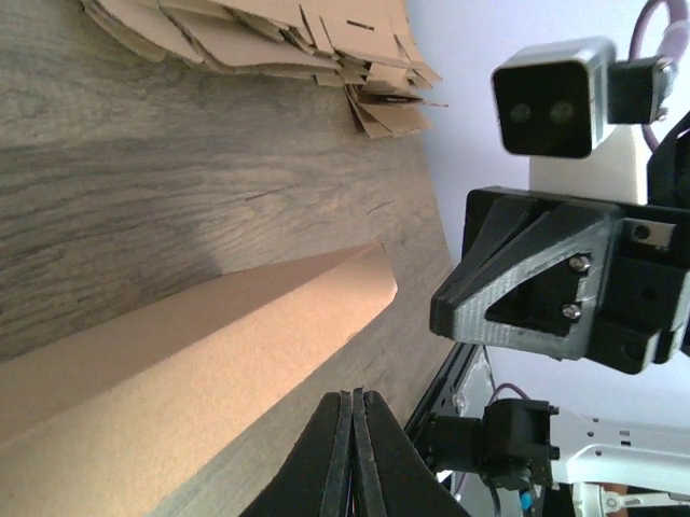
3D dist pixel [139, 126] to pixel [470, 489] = 64 centimetres.
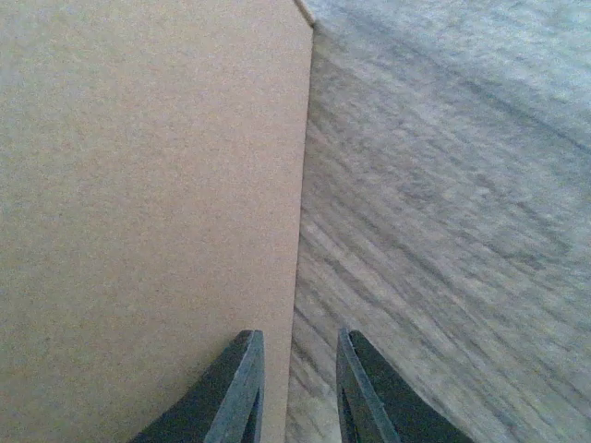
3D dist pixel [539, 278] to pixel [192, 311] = 9 centimetres.
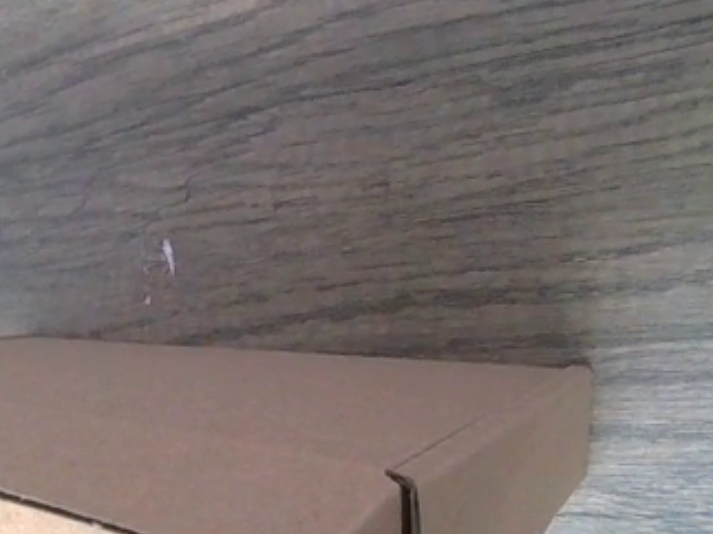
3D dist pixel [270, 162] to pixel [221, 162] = 2 centimetres.
